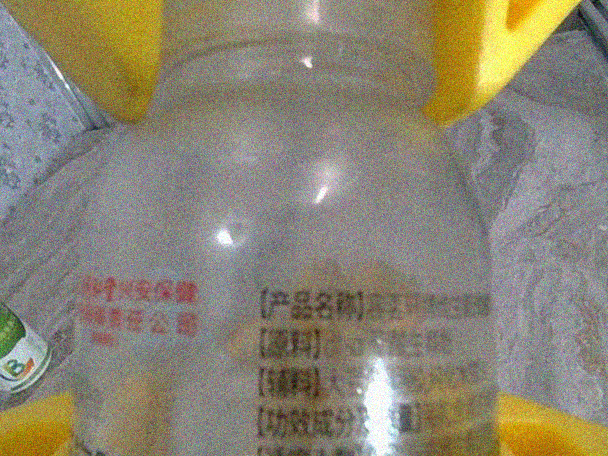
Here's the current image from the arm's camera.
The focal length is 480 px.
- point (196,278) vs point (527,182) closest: point (196,278)
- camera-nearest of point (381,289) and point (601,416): point (381,289)
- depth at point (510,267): 338 millimetres
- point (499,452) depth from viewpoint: 62 millimetres
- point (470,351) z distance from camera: 52 millimetres
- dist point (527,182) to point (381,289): 391 millimetres
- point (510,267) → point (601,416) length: 109 millimetres
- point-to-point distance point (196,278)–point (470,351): 30 millimetres
